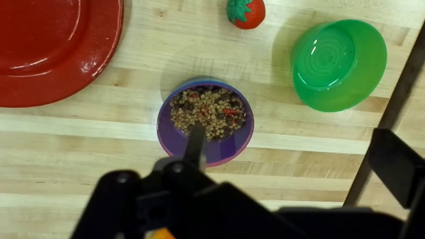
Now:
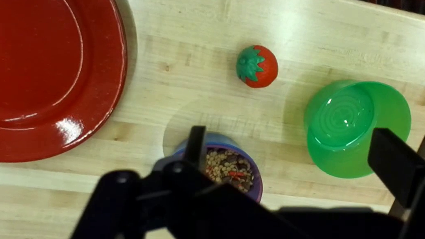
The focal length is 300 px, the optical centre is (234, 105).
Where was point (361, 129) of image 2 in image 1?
[343, 70]
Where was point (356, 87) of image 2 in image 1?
[338, 28]
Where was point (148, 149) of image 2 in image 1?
[147, 94]
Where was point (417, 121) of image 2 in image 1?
[394, 60]
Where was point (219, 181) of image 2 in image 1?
[214, 119]
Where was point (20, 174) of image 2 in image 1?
[28, 120]
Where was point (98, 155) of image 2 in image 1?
[100, 101]
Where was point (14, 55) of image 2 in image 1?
[13, 3]
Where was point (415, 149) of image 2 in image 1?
[392, 88]
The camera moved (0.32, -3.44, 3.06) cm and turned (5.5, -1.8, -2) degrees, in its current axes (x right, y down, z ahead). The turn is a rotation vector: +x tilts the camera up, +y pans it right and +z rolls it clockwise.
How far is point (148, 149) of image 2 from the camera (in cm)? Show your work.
Match in image 1: (147, 94)
Lens distortion: small
Corrected for the turn = (147, 94) rotated by (-5.5, 1.8, 2) degrees = (157, 120)
Shift in y = 120 - 149 = -29 px
Pixels from centre = 120 - 105 = 15 px
Depth = (focal length · move down - pixels from centre · move ahead) / shift = (300 · (-3.44) - 15 · 3.06) / (-29) = (-1032 - 45.9) / (-29) = -1077.9 / (-29) = 37.2 cm
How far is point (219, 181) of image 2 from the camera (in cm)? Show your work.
Match in image 1: (214, 119)
Lens distortion: small
Corrected for the turn = (214, 119) rotated by (-5.5, 1.8, 2) degrees = (222, 147)
Shift in y = 147 - 181 = -34 px
Pixels from centre = 147 - 105 = 42 px
Depth = (focal length · move down - pixels from centre · move ahead) / shift = (300 · (-3.44) - 42 · 3.06) / (-34) = (-1032 - 128.52) / (-34) = -1160.52 / (-34) = 34.1 cm
